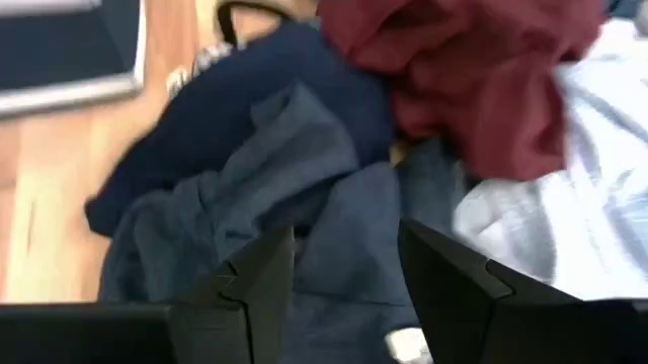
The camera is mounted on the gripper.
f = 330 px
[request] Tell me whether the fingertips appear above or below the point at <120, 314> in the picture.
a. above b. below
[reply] a.
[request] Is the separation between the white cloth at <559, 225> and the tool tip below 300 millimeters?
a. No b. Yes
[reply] b.
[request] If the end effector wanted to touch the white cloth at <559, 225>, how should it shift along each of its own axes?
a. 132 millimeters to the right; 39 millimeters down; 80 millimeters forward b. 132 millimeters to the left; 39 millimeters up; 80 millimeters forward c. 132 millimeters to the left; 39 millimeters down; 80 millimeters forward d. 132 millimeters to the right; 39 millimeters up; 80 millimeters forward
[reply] a.
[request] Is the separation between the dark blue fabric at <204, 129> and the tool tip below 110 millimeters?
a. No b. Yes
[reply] a.
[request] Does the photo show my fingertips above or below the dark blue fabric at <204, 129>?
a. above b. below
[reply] b.
